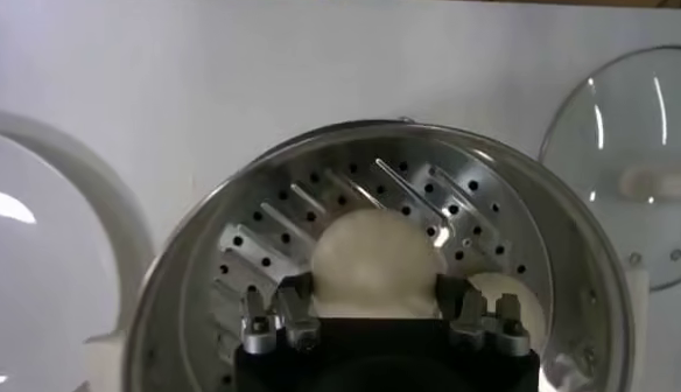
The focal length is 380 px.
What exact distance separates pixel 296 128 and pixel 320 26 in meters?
0.105

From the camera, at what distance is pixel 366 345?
148mm

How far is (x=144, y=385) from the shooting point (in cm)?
22.0

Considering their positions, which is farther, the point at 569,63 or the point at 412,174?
the point at 569,63

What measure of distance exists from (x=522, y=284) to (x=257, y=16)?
34.3 centimetres

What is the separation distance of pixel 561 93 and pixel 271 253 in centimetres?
35.9

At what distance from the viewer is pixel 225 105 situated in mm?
389

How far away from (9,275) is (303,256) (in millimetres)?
336

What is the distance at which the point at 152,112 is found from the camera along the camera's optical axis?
38.5cm

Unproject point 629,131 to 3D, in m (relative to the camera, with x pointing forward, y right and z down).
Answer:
(0.415, 0.326, -0.073)

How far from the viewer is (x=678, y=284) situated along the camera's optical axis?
1.472 feet

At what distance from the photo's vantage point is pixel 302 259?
10.74 inches

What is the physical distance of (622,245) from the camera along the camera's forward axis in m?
0.429

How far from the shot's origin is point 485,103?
0.407 m

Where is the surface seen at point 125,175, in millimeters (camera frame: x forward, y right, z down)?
(392, -217, -21)

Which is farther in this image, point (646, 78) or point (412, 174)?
point (646, 78)

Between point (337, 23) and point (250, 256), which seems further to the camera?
point (337, 23)

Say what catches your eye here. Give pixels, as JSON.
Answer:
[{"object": "baozi", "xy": [374, 256]}]
